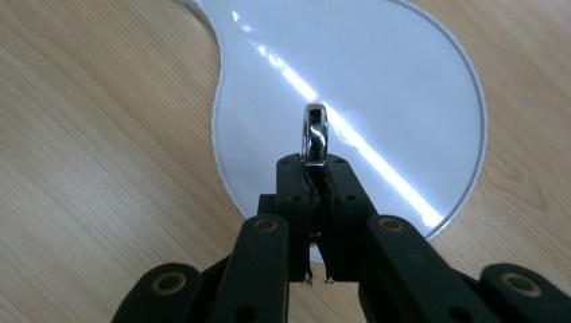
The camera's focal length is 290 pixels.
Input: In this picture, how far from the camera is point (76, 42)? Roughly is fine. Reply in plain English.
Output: Maybe 0.19 meters.
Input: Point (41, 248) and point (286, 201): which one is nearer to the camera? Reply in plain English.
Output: Point (286, 201) is closer.
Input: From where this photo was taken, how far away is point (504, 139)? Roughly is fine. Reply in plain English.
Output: That's 0.19 meters.
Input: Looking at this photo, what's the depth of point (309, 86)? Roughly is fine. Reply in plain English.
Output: It's roughly 0.18 meters from the lens.
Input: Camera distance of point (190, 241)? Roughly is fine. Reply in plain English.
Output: 0.19 meters, roughly.
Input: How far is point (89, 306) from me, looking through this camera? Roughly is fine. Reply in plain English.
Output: It's roughly 0.19 meters from the lens.
